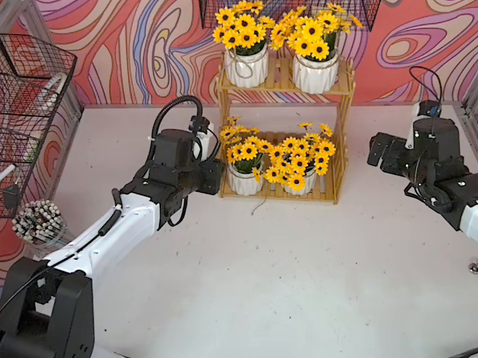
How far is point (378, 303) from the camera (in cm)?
86.1
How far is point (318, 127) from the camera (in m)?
0.923
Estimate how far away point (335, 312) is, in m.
0.852
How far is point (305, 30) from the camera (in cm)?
72.5
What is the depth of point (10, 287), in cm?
44.6
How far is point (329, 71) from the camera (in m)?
0.826
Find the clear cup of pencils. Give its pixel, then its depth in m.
(40, 223), 0.771 m
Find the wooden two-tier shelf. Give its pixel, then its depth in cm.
(279, 140), 89.9 cm
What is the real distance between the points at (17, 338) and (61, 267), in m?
0.081
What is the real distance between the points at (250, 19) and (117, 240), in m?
0.462
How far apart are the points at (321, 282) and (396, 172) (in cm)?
30.2
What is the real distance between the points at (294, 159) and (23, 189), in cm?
52.3
